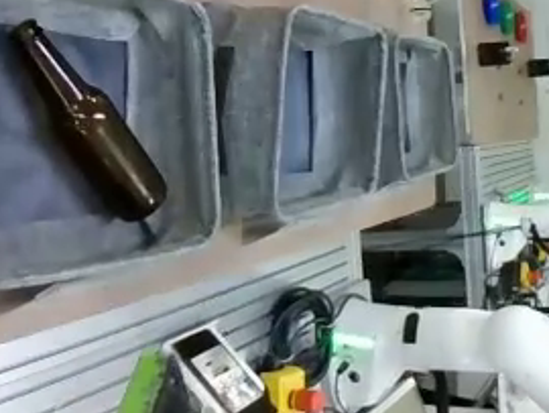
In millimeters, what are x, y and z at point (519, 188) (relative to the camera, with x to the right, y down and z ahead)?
(946, -65, 2751)

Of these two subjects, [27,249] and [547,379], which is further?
[547,379]

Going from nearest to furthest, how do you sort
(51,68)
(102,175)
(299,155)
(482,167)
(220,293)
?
(51,68) → (102,175) → (299,155) → (220,293) → (482,167)

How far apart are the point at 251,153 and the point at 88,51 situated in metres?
0.191

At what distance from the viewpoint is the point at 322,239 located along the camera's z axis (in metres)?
1.013

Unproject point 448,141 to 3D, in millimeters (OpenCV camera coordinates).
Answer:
(309, -115, 1287)

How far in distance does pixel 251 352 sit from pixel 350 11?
537 millimetres

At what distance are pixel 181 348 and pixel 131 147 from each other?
1.280ft

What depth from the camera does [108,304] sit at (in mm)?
659

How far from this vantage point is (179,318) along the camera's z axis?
0.951 m

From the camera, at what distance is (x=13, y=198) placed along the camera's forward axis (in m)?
0.556

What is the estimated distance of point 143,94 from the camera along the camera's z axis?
0.682 m

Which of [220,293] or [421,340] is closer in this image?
[220,293]

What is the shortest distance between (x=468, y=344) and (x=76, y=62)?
830 millimetres

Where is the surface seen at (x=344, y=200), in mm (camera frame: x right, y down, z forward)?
(84, -7, 886)

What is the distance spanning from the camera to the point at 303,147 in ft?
3.105

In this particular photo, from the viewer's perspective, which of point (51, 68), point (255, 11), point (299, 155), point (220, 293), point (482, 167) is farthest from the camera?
point (482, 167)

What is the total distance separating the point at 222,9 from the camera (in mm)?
785

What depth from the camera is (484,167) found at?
232.0cm

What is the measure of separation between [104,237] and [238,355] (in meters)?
0.479

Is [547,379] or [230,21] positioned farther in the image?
[547,379]

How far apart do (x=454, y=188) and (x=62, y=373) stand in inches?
70.14

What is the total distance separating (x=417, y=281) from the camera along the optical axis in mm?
2750
